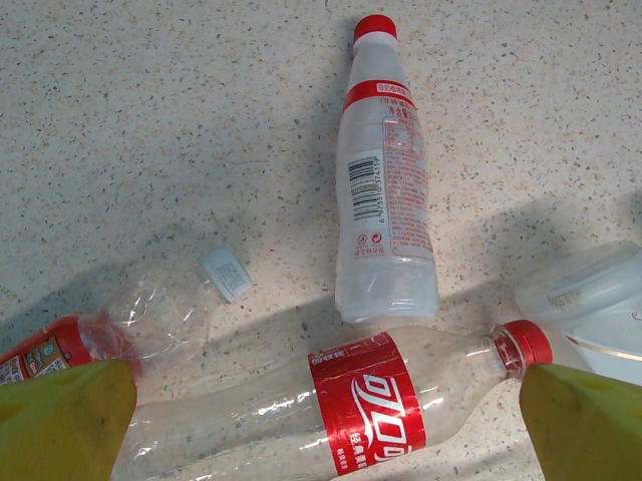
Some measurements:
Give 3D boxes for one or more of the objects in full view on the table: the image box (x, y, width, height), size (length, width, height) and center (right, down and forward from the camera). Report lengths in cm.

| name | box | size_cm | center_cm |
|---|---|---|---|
| white plastic bottle | [335, 15, 103, 307] | [19.6, 4.9, 6.4] | [3.3, -5.3, 23.8] |

